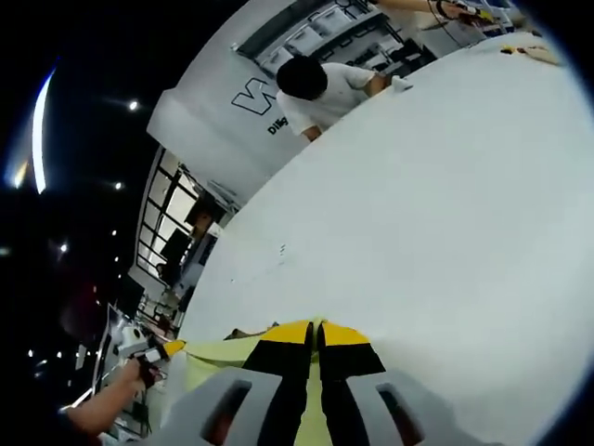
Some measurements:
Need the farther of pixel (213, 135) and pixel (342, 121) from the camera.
pixel (213, 135)
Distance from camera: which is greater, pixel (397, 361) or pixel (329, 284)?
pixel (329, 284)
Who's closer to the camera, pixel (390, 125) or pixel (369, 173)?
pixel (369, 173)
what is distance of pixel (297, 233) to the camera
38.0 cm
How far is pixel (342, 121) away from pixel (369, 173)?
51.7 cm
